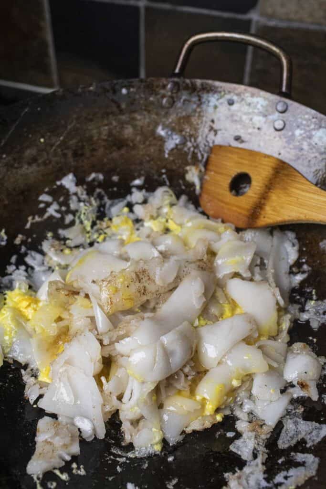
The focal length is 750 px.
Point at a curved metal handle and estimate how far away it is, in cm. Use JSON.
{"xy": [245, 40], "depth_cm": 63.9}
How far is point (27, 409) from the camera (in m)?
0.529
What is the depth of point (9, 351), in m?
0.558
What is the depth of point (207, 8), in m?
0.784
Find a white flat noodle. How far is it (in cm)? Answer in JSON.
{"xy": [173, 311], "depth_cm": 54.9}
